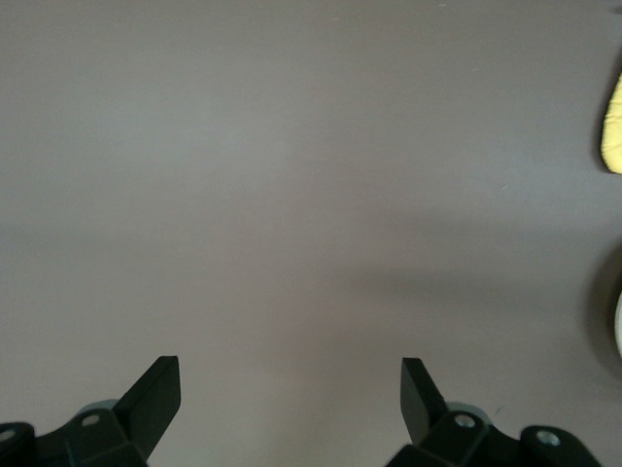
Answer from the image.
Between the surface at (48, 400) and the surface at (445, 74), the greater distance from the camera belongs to the surface at (48, 400).
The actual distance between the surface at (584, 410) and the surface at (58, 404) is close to 90.9 centimeters.
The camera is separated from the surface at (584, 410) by 63.5 centimeters.
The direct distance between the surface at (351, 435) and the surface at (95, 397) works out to 45.2 centimeters.
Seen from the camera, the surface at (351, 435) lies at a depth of 65.2 centimeters.
